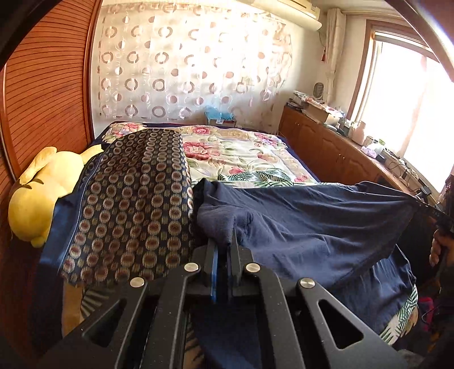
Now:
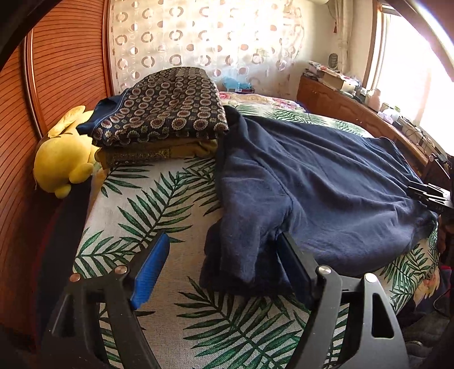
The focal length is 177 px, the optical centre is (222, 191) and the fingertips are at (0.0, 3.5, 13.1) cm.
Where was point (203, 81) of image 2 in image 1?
[173, 177]
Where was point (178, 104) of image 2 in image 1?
[144, 221]
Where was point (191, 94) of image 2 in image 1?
[158, 206]
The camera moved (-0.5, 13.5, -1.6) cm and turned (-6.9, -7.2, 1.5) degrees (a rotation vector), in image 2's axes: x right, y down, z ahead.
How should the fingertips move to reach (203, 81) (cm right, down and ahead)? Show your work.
In image 1: (173, 177)
Lens distortion: too large to triangulate
Estimated depth ≈ 24.8 cm
Right of the camera ≈ -3.2 cm
Down from the camera ≈ -18.1 cm
Offset = (right, down, depth) - fingertips = (-3.2, -18.1, 24.8) - (0.0, 3.5, 13.1) = (-3.2, -21.6, 11.7) cm
Between the fingers? no
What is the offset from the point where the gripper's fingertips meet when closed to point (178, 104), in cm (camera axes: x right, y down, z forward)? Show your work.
In image 1: (144, 221)
Lens distortion: too large to triangulate
Estimated depth ≈ 21.0 cm
Right of the camera ≈ -5.9 cm
Down from the camera ≈ -11.7 cm
Offset = (right, down, depth) - fingertips = (-5.9, -11.7, 21.0) - (0.0, 3.5, 13.1) = (-5.9, -15.2, 7.9) cm
Between the fingers? no
